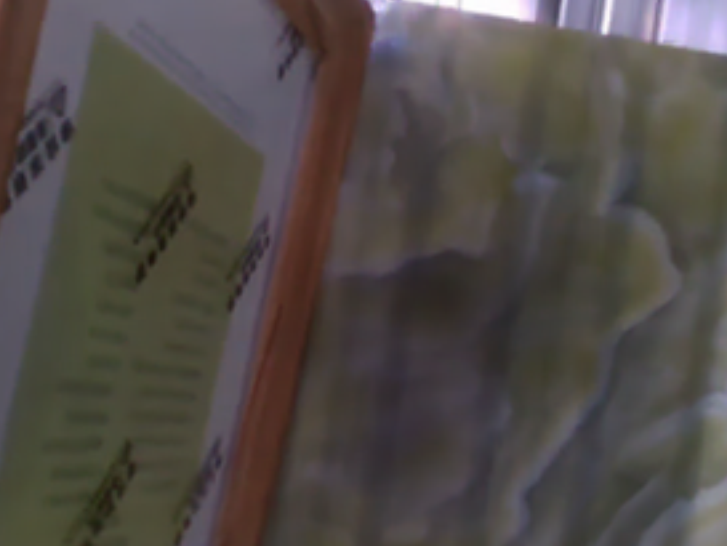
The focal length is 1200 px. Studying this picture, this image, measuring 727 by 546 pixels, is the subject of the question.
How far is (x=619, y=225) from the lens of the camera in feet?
1.545

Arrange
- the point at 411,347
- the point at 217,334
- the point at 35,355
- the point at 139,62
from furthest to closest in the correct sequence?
1. the point at 411,347
2. the point at 217,334
3. the point at 139,62
4. the point at 35,355

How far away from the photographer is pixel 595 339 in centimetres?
46.7

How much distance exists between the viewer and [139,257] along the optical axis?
315mm

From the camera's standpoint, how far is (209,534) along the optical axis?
1.394 ft

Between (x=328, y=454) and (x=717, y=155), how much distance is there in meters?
0.191

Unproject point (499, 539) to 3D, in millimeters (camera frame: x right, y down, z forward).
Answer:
(52, 103, 458)

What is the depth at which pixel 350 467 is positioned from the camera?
0.457 metres

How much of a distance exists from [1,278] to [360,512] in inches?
9.51

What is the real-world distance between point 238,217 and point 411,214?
9.8cm

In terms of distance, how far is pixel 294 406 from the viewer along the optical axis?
45.8 centimetres

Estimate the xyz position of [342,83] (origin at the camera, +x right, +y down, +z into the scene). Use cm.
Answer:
(-0.8, -7.0, 44.9)

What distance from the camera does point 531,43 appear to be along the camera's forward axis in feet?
1.557

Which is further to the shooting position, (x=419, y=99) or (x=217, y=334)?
(x=419, y=99)

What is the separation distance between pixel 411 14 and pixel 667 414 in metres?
0.184

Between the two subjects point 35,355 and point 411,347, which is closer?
point 35,355

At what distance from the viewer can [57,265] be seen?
0.881 ft

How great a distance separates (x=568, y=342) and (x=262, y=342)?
0.121 metres

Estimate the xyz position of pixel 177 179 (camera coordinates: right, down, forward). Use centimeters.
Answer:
(-5.1, -2.5, 33.0)

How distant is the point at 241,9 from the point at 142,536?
0.521 ft

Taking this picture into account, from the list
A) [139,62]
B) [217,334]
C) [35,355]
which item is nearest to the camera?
[35,355]

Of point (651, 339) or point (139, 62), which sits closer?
point (139, 62)

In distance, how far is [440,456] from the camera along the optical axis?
46.0cm
